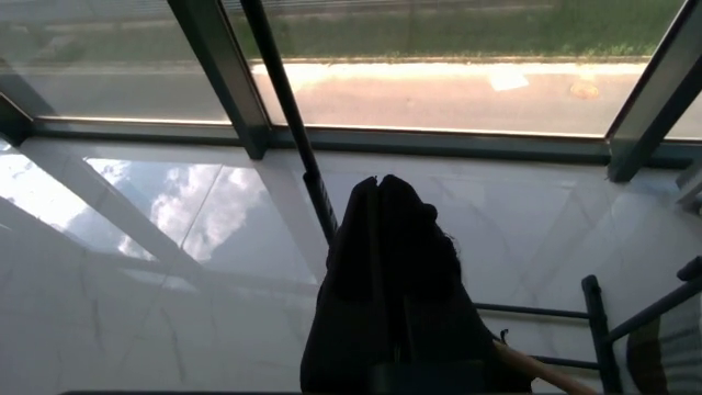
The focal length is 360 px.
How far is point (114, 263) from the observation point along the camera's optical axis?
1443 mm

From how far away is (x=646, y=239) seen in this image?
1214 millimetres

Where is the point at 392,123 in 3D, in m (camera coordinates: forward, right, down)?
(1.545, 0.198, -0.328)

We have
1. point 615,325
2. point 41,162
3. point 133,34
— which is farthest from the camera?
point 41,162

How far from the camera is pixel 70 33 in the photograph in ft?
4.627

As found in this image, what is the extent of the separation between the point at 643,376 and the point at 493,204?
66.0 cm

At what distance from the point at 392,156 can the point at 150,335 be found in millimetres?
1152

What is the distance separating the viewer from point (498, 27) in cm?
112.3

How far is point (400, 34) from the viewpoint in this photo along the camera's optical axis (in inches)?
46.99

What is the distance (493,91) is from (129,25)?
4.527 ft

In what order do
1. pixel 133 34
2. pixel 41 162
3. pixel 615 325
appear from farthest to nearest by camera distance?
pixel 41 162
pixel 133 34
pixel 615 325

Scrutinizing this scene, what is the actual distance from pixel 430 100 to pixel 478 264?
65.1cm

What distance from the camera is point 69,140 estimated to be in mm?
1918

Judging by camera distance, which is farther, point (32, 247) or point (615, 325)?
point (32, 247)

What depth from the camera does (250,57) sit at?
1.387 m

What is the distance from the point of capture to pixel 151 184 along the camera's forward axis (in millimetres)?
1657

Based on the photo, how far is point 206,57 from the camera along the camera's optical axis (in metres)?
1.249

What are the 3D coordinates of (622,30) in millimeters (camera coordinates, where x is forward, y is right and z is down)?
(1078, 843, -517)

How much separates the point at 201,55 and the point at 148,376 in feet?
3.606

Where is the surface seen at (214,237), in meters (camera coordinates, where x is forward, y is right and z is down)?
(1.452, -0.534, 0.154)

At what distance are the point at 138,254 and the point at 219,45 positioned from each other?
887 mm

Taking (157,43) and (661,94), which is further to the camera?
(157,43)
